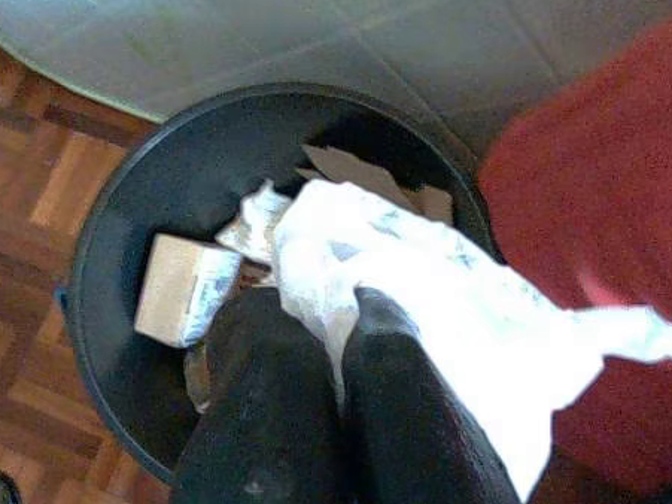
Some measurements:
Q: Check whether the white crumpled sheet located at (x=447, y=298) lies at a greater depth than the small cardboard box located at (x=185, y=293).
A: No.
Q: In this picture, how far from the camera is the black round bin located at (x=116, y=246)?
A: ~17.5 inches.
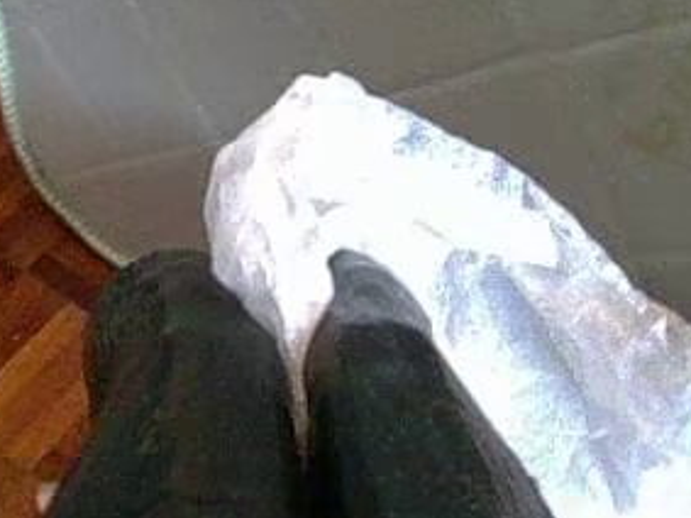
Q: Check whether pixel (x=321, y=45) lies at a greater depth than pixel (x=277, y=345).
A: Yes.
Q: In this picture, how far from the camera is pixel (x=211, y=289)?
A: ~3.0 inches.
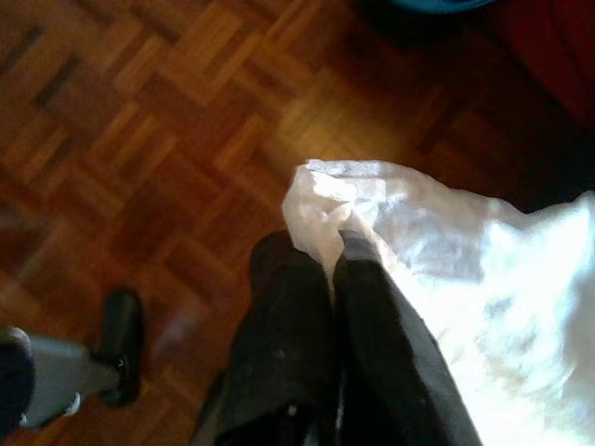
Q: Check whether pixel (x=377, y=216) lies at a greater depth than pixel (x=103, y=90).
A: No.
Q: In this picture, how far from the camera is pixel (x=531, y=150)?
A: ~34.6 inches.
